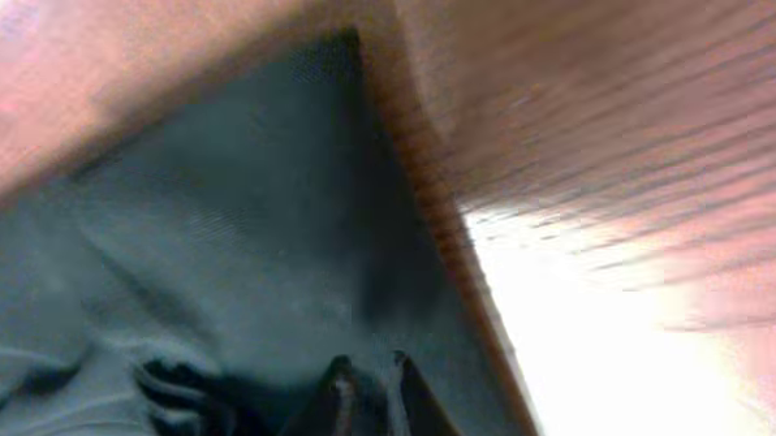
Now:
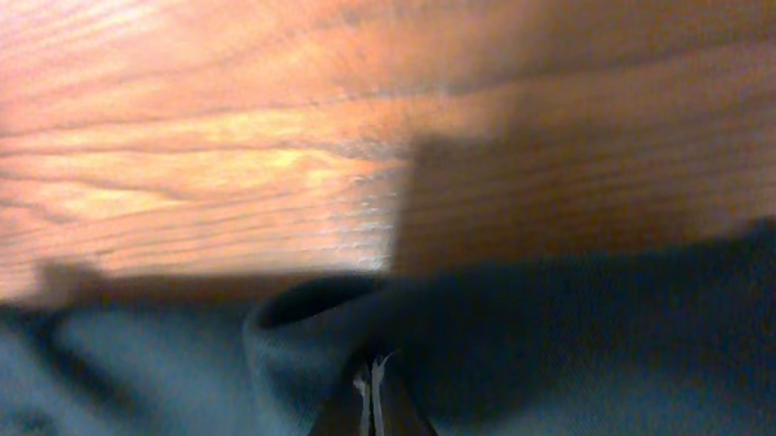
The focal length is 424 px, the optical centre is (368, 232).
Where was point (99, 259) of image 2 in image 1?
out of view
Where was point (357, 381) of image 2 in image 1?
on the gripper
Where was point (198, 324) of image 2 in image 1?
out of view
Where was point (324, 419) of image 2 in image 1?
on the gripper
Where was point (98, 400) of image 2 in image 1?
out of view
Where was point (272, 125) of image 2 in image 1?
out of view
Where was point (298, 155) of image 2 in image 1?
out of view
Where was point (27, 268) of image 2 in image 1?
out of view
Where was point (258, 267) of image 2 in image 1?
out of view
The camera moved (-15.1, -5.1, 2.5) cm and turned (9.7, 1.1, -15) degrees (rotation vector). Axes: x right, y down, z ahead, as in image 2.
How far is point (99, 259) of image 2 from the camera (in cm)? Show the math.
Same point in image 1: out of view, so can't triangulate
Estimated depth ≈ 20.6 cm
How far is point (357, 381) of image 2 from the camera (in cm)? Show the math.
Same point in image 1: it moves with the camera, so can't triangulate
Estimated depth ≈ 7.7 cm
